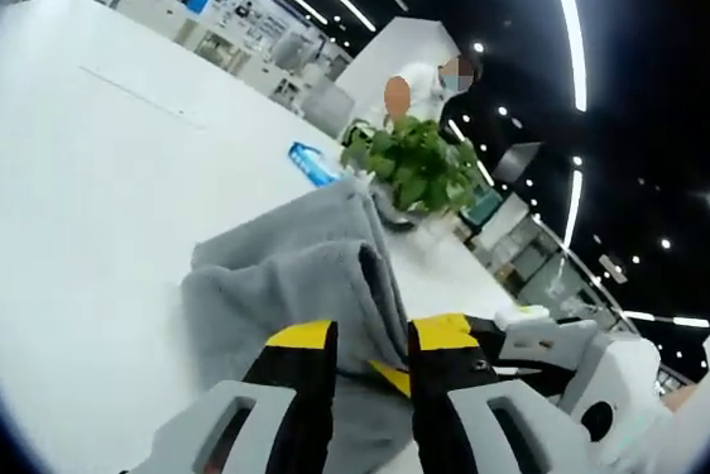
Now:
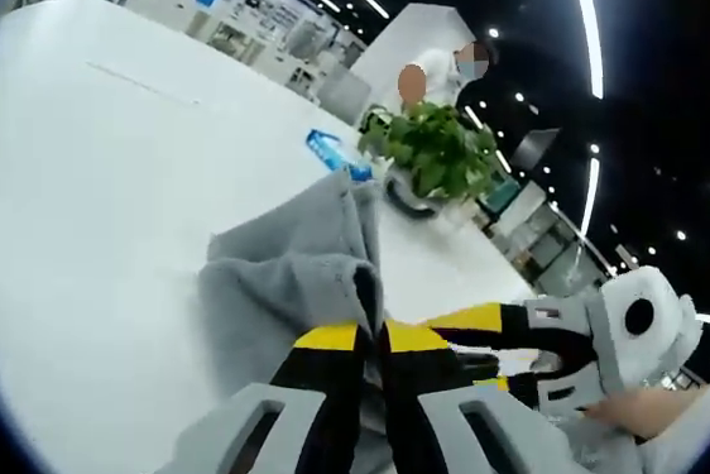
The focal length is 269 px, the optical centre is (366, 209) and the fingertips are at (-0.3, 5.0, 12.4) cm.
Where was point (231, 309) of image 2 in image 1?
[213, 316]
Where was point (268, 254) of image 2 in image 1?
[250, 261]
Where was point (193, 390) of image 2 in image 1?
[174, 394]
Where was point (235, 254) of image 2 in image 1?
[218, 262]
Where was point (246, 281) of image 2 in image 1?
[228, 289]
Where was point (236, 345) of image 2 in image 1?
[219, 351]
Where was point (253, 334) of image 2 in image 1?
[234, 339]
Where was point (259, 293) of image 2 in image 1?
[241, 300]
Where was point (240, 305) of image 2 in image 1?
[222, 312]
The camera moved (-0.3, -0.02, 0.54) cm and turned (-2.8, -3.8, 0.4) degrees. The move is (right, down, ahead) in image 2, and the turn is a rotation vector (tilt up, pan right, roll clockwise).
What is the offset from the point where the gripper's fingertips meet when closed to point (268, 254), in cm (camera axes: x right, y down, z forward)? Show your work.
Match in image 1: (250, 261)
Lens distortion: small
With the camera's turn undone = (250, 261) rotated by (2.8, 3.8, -0.4) degrees = (272, 247)
Parallax in y = 247 − 254 = -7 px, too small to triangulate
Depth ≈ 16.1 cm
Right of the camera ≈ -6.2 cm
Down from the camera ≈ 2.9 cm
From the fingertips = (right, down, depth) − fingertips = (-6.2, 2.9, 16.1) − (-0.3, 5.0, 12.4) = (-5.9, -2.1, 3.7) cm
Between the fingers? no
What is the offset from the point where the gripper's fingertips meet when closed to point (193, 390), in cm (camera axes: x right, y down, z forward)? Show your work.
Match in image 1: (174, 394)
Lens distortion: too large to triangulate
Depth ≈ 10.8 cm
Right of the camera ≈ -10.4 cm
Down from the camera ≈ 10.8 cm
From the fingertips = (right, down, depth) − fingertips = (-10.4, 10.8, 10.8) − (-0.3, 5.0, 12.4) = (-10.1, 5.8, -1.6) cm
Between the fingers? no
